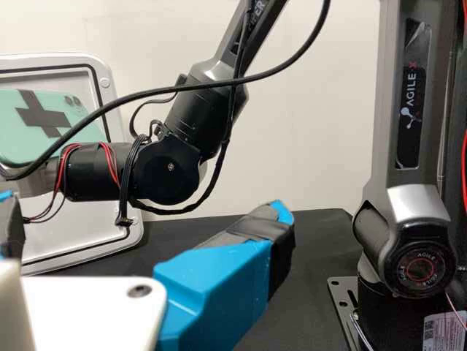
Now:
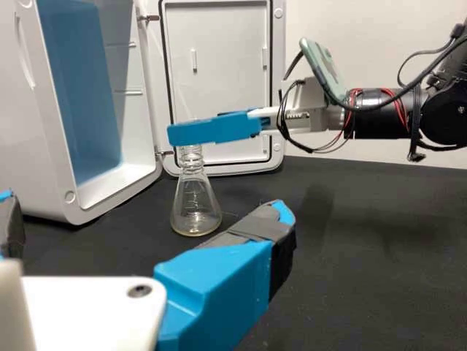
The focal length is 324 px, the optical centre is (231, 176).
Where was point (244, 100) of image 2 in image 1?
hidden
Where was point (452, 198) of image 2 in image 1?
[306, 248]
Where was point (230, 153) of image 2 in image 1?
[78, 237]
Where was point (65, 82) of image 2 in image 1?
out of view
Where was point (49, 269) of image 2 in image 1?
out of view
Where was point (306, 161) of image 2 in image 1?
[175, 226]
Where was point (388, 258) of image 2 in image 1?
out of view
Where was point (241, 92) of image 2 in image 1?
hidden
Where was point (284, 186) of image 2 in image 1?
[144, 266]
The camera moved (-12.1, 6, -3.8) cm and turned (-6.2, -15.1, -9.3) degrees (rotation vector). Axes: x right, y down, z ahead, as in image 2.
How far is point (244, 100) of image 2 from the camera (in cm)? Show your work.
In image 1: hidden, so can't triangulate
Depth by eye ≈ 67.2 cm
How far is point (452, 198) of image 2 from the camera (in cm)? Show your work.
In image 1: (306, 248)
Lens distortion: too large to triangulate
Depth by eye ≈ 57.2 cm
